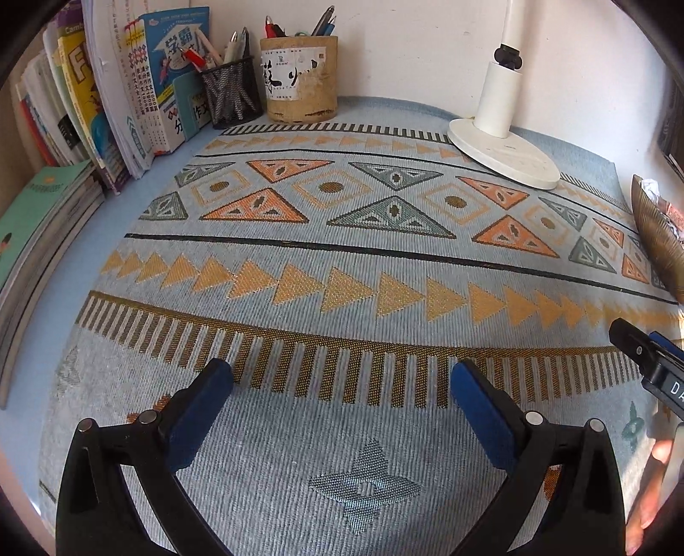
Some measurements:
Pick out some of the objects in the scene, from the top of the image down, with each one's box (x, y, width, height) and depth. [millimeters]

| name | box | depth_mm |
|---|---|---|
| white lamp | [448, 0, 112, 190] | 245 |
| brown pen holder | [260, 36, 78, 87] | 226 |
| black mesh pen holder | [200, 55, 63, 74] | 269 |

